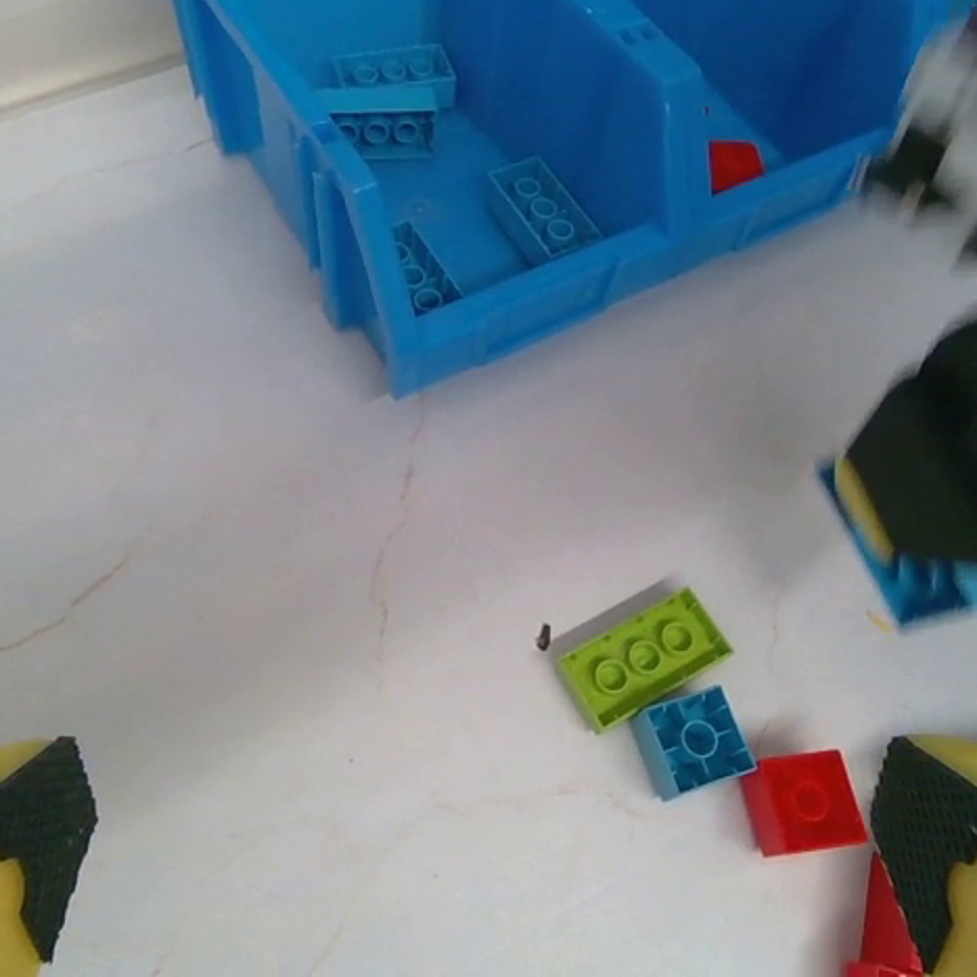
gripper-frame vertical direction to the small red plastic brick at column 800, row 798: down
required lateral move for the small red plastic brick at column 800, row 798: right
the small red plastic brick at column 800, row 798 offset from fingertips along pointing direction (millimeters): 143
